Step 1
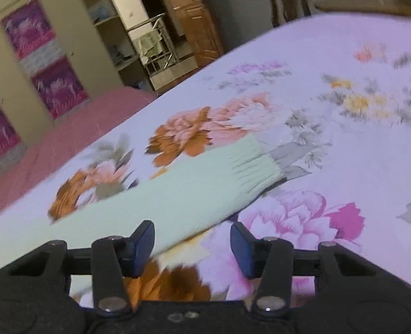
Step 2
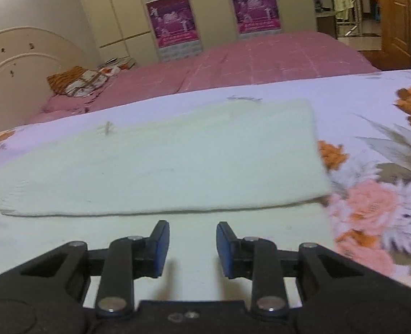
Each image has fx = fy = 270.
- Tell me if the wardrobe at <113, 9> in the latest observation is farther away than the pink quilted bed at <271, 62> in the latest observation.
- Yes
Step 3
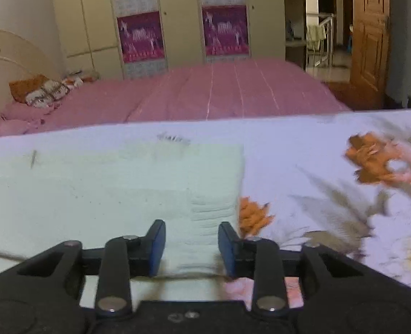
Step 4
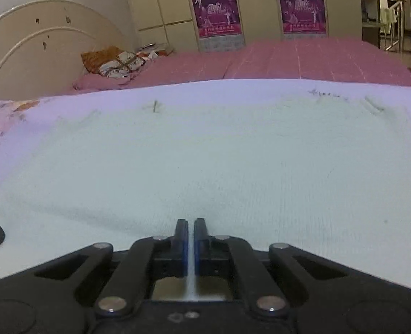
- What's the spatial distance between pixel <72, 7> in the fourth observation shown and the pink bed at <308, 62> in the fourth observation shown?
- Estimated: 1.427 m.
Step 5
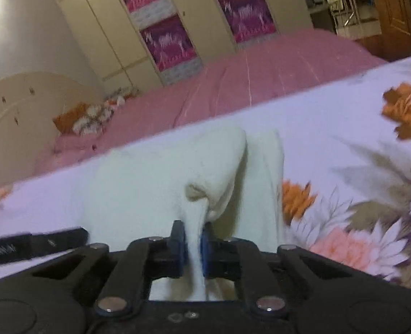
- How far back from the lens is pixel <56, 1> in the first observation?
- Its depth is about 1.667 m.
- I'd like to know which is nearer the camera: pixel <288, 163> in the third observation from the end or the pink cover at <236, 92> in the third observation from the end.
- I'd say pixel <288, 163> in the third observation from the end.
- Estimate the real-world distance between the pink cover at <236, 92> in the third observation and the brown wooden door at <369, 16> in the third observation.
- Looks like 2.162 m.
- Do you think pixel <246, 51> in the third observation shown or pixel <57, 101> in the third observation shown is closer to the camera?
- Should be pixel <57, 101> in the third observation shown.
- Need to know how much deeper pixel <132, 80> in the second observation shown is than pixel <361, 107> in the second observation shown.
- 1.357 m.
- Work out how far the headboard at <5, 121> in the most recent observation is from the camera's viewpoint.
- It's about 1.201 m away.
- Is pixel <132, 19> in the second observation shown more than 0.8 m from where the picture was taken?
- Yes
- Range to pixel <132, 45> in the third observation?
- Around 2.075 m.
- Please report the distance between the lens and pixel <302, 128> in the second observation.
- Looks like 0.266 m.
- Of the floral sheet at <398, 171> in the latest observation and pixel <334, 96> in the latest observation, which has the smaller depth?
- The floral sheet at <398, 171> in the latest observation.
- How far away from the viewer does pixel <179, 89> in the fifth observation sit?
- It's roughly 1.654 m from the lens.
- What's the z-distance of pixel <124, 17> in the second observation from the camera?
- The depth is 2.012 m.
